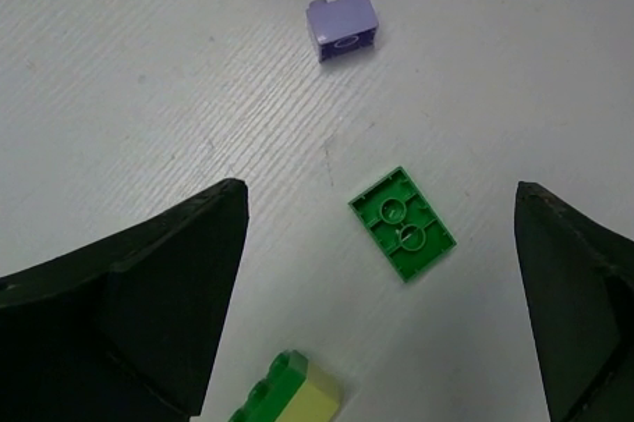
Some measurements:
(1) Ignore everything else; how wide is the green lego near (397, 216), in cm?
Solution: I'd say 3.1 centimetres.
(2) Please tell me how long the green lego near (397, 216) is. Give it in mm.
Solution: I'd put the green lego near (397, 216) at 47 millimetres.
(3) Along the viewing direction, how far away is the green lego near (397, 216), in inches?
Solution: Estimated at 10.7 inches.
